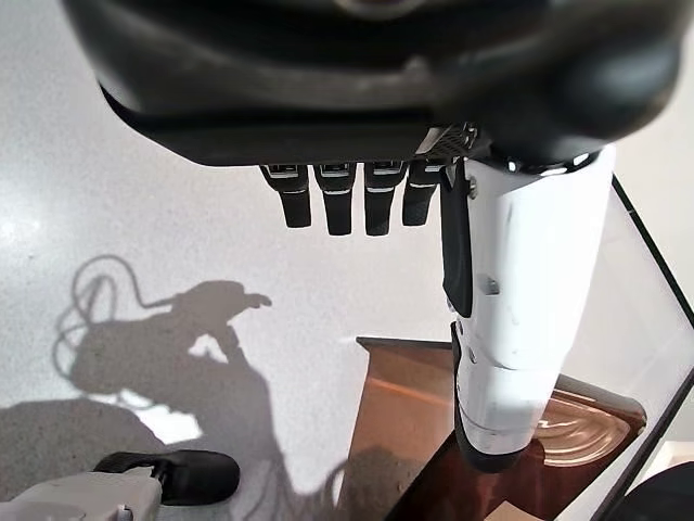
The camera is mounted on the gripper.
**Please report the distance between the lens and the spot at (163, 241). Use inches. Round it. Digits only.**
22

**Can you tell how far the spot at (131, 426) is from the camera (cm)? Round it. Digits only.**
47

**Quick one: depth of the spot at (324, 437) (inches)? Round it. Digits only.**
23

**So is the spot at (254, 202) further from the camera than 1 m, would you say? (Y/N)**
N.

